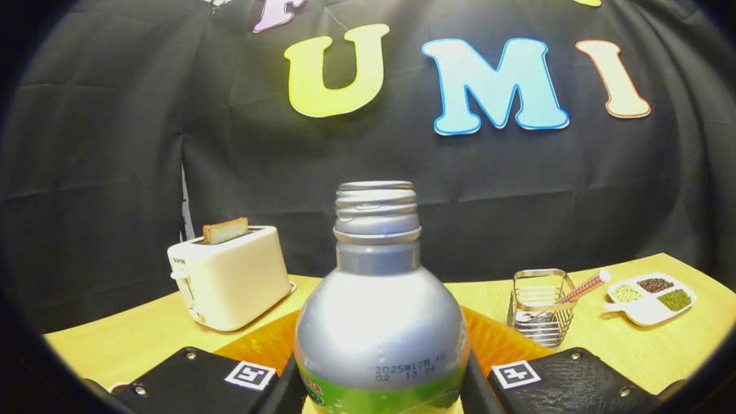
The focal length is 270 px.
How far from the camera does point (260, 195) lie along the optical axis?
0.768m

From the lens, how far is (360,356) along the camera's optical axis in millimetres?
69

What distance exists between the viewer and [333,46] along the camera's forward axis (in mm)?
642

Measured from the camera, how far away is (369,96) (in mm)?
613

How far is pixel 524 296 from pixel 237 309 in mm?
454

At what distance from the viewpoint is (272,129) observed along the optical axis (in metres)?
0.729

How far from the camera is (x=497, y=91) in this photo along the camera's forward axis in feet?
1.703

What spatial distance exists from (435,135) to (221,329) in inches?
24.52

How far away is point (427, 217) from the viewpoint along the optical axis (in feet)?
2.000

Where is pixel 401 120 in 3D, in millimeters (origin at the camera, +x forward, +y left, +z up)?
(602, -78, 236)

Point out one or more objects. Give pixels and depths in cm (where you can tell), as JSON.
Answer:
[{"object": "divided dish", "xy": [652, 297]}, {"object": "bottle", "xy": [380, 354], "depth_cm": 6.8}, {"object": "toaster", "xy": [230, 276], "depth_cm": 38.2}, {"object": "table", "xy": [125, 341]}, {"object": "wire holder", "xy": [540, 309]}]

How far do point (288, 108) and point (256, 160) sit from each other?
0.673ft

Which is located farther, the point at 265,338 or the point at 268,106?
the point at 268,106

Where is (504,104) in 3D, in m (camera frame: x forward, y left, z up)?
(0.518, -0.311, 0.270)

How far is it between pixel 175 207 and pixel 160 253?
0.750 ft

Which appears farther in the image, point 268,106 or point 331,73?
point 268,106

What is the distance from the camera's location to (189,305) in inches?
14.19

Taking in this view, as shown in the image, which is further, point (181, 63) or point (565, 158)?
point (181, 63)
